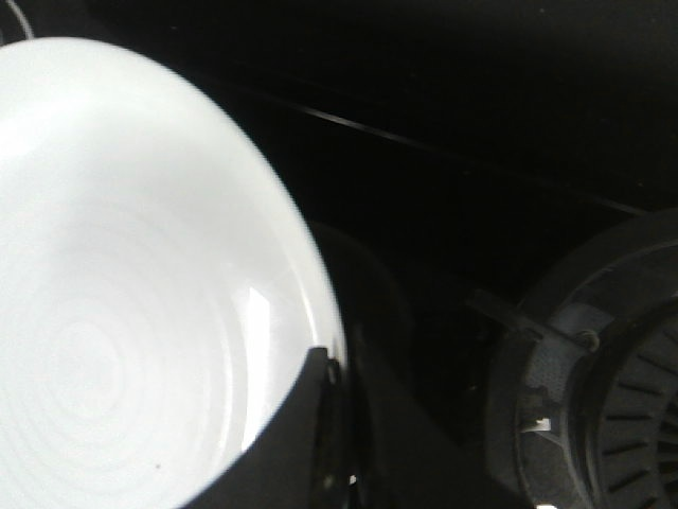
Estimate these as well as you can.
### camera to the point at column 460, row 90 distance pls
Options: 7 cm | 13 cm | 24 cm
24 cm

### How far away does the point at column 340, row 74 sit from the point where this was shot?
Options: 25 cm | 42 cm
25 cm

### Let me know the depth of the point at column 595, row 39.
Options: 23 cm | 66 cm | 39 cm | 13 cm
23 cm

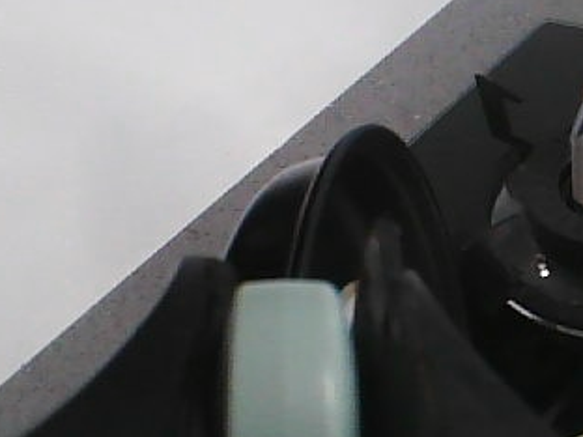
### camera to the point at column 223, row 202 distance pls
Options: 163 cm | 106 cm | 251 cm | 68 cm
68 cm

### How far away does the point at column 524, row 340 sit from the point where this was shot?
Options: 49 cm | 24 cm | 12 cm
49 cm

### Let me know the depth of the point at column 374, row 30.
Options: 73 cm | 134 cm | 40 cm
73 cm

